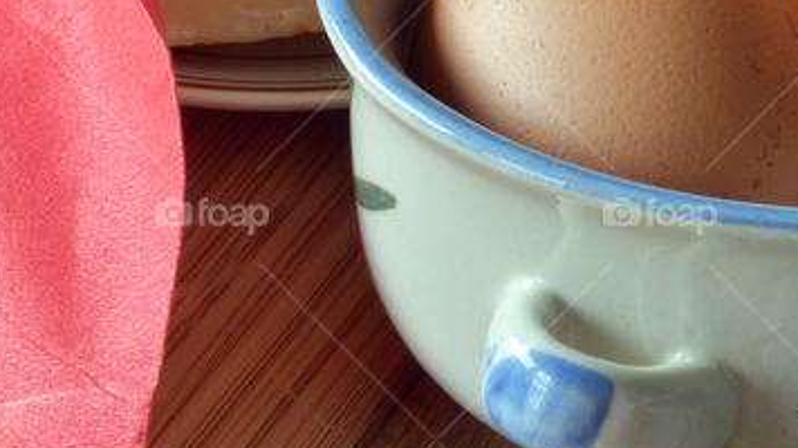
So how far away from us is the bowl handle at pixel 599,395 in this picture?
a) 117.9 cm b) 16.5 cm c) 31.7 cm d) 61.2 cm
c
